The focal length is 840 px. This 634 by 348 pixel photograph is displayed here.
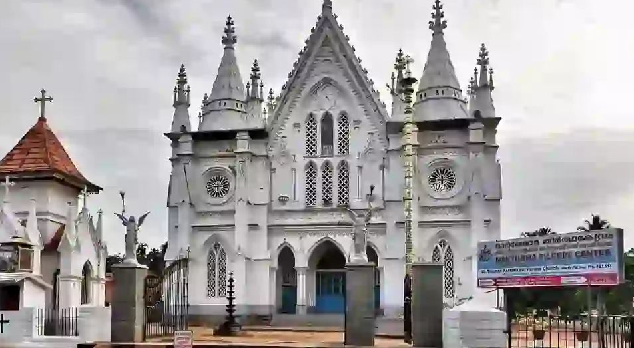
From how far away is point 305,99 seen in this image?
111 ft

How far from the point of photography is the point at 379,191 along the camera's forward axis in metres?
32.6

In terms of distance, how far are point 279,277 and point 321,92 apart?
766 centimetres

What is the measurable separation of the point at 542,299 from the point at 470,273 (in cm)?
1752

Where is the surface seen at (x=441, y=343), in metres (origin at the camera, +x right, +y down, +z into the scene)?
(2.51, 3.42, 17.13)

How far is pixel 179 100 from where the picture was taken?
34767 millimetres

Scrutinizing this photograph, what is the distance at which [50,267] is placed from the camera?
23716mm

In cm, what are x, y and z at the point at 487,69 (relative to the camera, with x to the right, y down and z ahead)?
(669, -411, 3310)

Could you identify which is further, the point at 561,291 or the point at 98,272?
the point at 561,291

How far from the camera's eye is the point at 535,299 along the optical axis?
153 feet

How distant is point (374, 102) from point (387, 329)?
9603 millimetres

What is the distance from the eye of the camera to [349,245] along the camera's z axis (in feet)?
107

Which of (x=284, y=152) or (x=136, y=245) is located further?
(x=284, y=152)

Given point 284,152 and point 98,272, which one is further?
point 284,152

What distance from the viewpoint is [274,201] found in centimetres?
3353

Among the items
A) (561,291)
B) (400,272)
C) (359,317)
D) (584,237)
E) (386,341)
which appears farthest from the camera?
(561,291)

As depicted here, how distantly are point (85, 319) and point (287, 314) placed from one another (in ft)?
49.1

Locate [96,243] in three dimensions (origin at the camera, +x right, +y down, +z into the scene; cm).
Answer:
(-639, 201, 2429)

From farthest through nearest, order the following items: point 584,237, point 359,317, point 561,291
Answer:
1. point 561,291
2. point 359,317
3. point 584,237

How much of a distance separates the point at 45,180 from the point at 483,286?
14.1m

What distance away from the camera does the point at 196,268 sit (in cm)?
3349

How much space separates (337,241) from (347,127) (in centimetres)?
457

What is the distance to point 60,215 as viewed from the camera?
24873 mm
